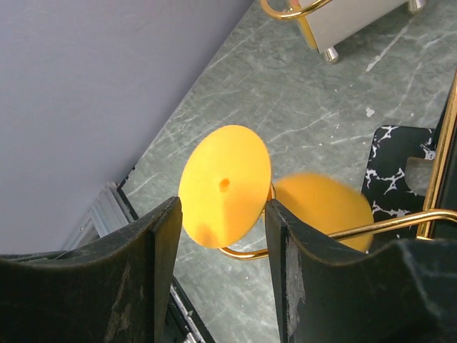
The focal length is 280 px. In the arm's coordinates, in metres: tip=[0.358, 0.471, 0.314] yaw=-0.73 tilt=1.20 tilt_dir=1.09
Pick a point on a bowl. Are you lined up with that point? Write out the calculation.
Bowl: pixel (325, 207)
Where the gripper would land if lowered straight down: (237, 203)
Error right in the image: about 0.022 m
Error up in the image: about 0.007 m
Image right, in the arm's axes = (cos(yaw), sin(yaw)) = (cos(-0.73), sin(-0.73)) = (0.745, -0.667)
Image up, in the arm's axes = (-sin(yaw), cos(yaw)) = (0.667, 0.745)
Move = error right * image right + error up * image up = 0.022 * (0.745, -0.667) + 0.007 * (0.667, 0.745) = (0.021, -0.009) m
Target = tip + move = (0.358, 0.471) + (0.021, -0.009) = (0.379, 0.462) m
Length of the move = sqrt(0.021^2 + (-0.009)^2) = 0.023 m
Lined up (within 0.02 m)? 0.023 >= 0.02, so no
